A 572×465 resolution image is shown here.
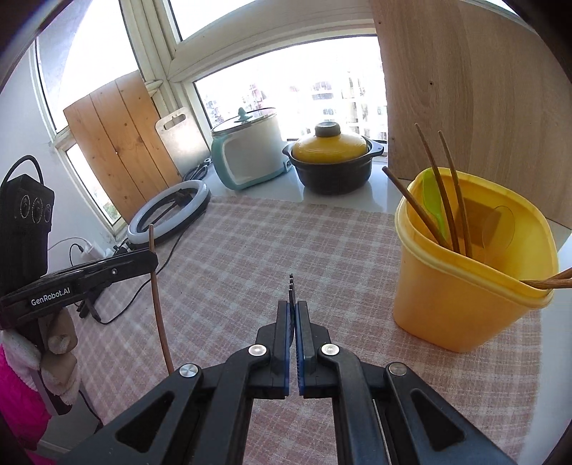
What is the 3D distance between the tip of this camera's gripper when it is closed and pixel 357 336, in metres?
0.13

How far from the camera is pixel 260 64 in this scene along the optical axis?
17.64 inches

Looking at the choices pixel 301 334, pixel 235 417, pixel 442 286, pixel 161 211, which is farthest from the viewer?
pixel 161 211

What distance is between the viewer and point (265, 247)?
345 mm

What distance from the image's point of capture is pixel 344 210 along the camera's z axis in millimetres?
364

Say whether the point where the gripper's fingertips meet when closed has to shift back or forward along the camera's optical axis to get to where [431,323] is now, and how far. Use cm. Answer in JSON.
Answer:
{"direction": "forward", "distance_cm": 2.9}

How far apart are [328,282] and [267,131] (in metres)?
0.35

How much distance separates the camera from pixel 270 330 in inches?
3.75

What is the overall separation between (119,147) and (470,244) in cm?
75.8

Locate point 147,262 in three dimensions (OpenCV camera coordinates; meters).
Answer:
(-0.111, 0.011, 0.148)

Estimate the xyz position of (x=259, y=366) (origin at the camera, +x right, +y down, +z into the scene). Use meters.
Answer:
(-0.010, 0.044, 0.073)

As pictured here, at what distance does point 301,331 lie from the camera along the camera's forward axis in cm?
9.3

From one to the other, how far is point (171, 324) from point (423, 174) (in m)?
0.36

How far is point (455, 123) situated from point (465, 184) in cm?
24.4

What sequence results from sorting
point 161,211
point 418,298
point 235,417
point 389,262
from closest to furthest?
point 235,417 < point 418,298 < point 389,262 < point 161,211

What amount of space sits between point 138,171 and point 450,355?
78.8 cm

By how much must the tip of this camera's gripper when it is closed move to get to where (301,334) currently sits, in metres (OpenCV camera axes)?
(0.005, 0.001, -0.039)

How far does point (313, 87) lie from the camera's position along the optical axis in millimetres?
456

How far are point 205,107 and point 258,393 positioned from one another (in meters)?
0.82

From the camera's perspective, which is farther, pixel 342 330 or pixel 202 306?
pixel 202 306

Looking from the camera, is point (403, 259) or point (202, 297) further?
point (202, 297)

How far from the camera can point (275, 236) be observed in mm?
358

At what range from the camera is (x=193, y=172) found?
662 millimetres

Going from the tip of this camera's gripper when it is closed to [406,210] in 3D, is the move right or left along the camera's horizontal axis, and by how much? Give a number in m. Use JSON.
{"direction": "right", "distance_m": 0.080}

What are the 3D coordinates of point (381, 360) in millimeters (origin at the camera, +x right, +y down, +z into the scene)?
(98, 116, 192)

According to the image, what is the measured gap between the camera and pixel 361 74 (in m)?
0.38

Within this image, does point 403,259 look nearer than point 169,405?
No
